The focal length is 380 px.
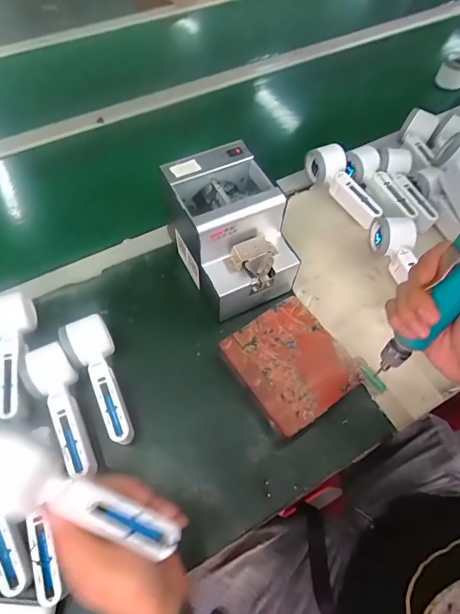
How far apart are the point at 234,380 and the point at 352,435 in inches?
6.40

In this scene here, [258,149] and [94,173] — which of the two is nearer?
[94,173]

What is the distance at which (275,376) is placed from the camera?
458 mm

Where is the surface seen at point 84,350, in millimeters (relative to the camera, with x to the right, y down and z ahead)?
(-184, 55, 472)

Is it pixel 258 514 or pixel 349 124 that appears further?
pixel 349 124

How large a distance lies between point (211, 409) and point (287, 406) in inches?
4.10

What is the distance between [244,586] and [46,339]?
16.65 inches

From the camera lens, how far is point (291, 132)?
51.28 inches

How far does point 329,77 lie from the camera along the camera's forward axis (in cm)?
102.4

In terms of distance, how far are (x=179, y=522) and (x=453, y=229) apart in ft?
1.934

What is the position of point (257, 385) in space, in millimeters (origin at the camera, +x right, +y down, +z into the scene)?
(34, 95, 453)

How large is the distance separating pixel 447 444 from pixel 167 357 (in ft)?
1.517

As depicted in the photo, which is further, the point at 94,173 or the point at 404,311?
the point at 94,173

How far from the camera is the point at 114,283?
548mm

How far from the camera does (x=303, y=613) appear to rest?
19.19 inches

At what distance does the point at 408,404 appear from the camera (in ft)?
1.578

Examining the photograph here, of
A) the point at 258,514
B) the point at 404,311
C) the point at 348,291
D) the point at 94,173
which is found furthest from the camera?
the point at 94,173

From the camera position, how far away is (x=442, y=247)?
12.07 inches

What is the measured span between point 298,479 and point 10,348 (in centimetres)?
38.3

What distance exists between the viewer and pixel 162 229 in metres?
0.593

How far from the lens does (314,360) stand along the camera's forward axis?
46.9 cm

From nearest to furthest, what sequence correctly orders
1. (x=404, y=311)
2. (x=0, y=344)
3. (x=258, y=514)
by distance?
(x=404, y=311)
(x=258, y=514)
(x=0, y=344)

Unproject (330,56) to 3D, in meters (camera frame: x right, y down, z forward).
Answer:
(0.242, -0.602, 0.903)
